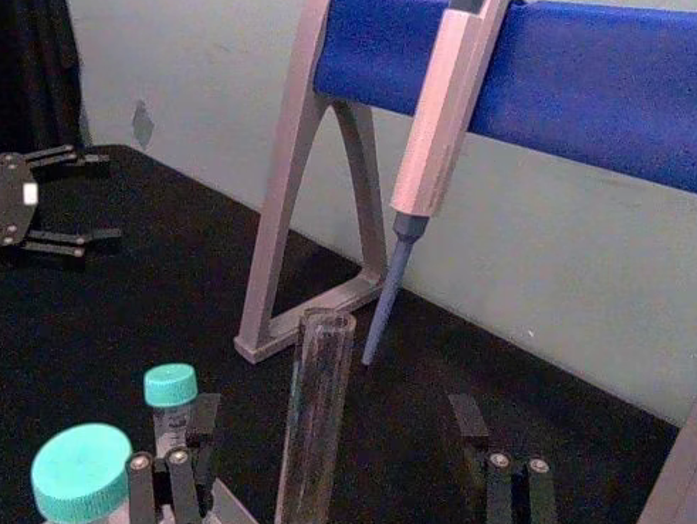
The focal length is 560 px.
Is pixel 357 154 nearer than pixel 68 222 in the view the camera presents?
Yes

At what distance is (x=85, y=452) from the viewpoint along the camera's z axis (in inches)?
7.68

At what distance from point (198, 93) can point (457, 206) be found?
0.385 metres

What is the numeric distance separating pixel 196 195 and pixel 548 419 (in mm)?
482

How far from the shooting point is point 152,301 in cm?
49.0

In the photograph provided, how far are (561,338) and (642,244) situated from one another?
101 mm

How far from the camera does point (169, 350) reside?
433mm

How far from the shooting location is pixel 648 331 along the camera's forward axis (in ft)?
1.309

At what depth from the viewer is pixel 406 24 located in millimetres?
310

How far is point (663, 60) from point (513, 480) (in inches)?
7.33

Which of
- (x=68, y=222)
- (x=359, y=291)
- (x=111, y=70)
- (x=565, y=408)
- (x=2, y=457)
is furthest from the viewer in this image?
(x=111, y=70)

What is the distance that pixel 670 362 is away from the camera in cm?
39.7

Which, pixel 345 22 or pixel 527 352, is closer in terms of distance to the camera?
pixel 345 22

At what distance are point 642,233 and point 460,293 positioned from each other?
16.0cm

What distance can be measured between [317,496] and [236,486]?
0.171 m

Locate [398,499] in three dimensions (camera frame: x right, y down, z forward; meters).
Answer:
(0.029, 0.139, 0.336)

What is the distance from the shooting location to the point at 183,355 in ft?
1.410

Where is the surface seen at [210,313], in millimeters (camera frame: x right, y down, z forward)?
(-120, 44, 481)

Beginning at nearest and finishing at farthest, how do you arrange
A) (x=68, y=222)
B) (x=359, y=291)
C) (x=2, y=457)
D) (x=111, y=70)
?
(x=2, y=457)
(x=359, y=291)
(x=68, y=222)
(x=111, y=70)

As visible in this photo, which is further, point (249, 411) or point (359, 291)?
point (359, 291)

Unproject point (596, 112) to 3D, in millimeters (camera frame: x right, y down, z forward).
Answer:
(109, -66, 251)

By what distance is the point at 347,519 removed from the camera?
324mm

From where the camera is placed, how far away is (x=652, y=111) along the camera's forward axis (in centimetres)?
23.7
